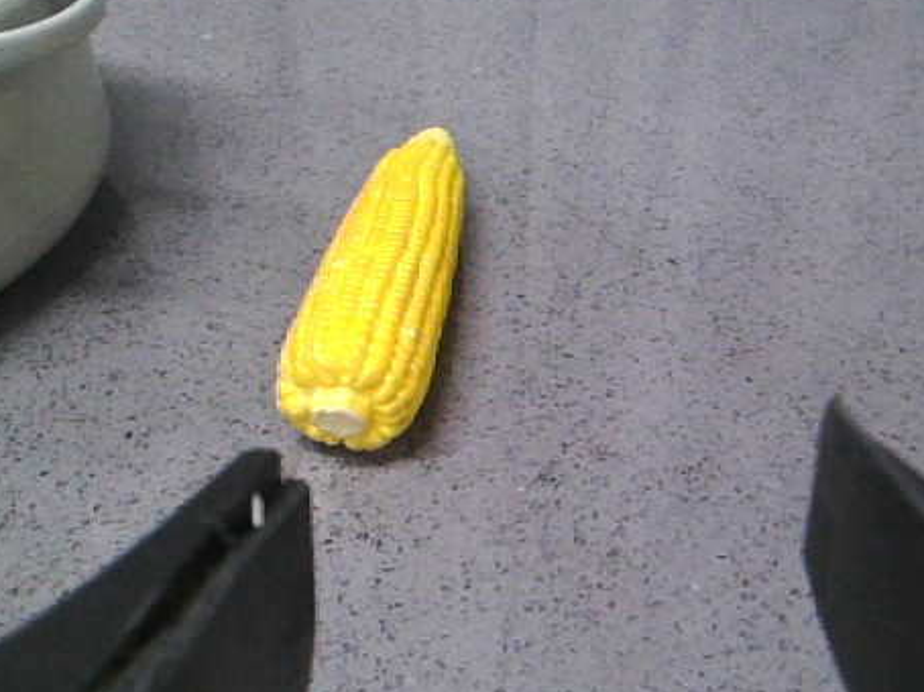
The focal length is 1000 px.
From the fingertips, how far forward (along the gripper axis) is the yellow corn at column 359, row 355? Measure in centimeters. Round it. approximately 19 centimeters
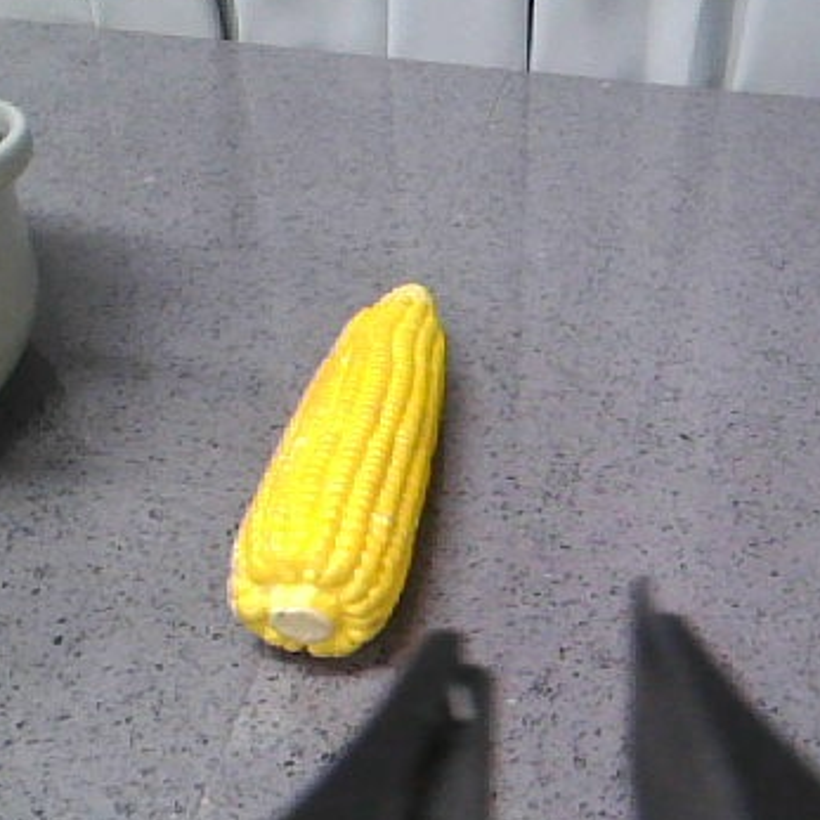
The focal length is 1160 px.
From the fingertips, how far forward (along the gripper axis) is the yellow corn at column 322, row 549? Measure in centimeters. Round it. approximately 19 centimeters
